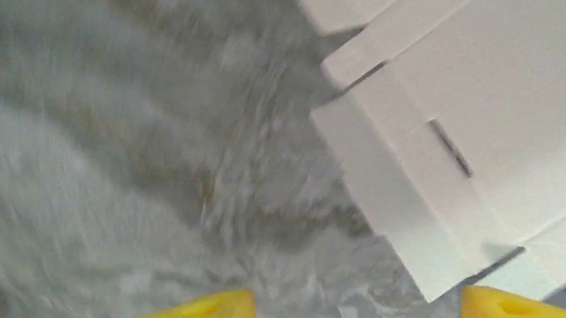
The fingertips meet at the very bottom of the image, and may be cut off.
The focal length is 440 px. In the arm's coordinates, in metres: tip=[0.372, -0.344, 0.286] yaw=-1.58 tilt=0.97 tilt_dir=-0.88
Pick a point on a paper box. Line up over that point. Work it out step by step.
Paper box: pixel (522, 47)
Going straight down, the gripper lands at: (40, 235)
Offset right in the picture ≈ 0.155 m
Offset up in the picture ≈ 0.104 m
Picture right, in the arm's axes = (cos(yaw), sin(yaw)) = (cos(-1.58), sin(-1.58)) = (-0.009, -1.000)
Picture up, in the arm's axes = (-sin(yaw), cos(yaw)) = (1.000, -0.009)
Move = offset right · picture right + offset up · picture up = 0.155 · (-0.009, -1.000) + 0.104 · (1.000, -0.009) = (0.103, -0.156) m
Target = tip + move = (0.372, -0.344) + (0.103, -0.156) = (0.475, -0.500) m
Length of the move = √(0.103² + (-0.156)²) = 0.187 m
Already lined up (within 0.02 m)? 0.187 ≥ 0.02, so no
